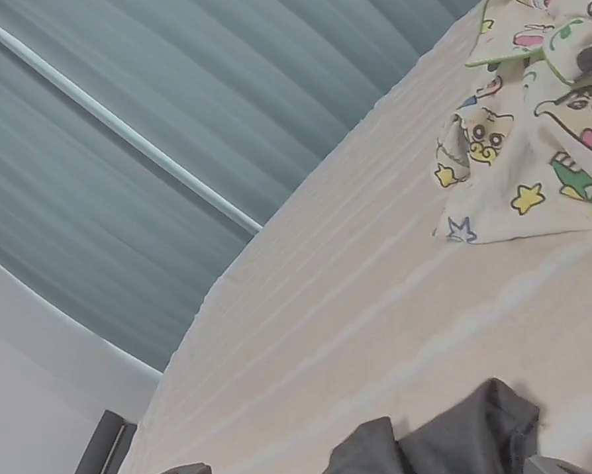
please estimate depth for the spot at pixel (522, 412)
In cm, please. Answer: 10.1
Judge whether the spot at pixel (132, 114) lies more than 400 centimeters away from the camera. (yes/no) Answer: No.
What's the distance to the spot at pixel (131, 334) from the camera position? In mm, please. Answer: 2310
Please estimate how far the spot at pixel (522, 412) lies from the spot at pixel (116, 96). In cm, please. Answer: 186.3
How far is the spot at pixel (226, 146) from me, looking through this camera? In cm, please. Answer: 158.2
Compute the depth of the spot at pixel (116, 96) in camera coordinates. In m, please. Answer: 1.533
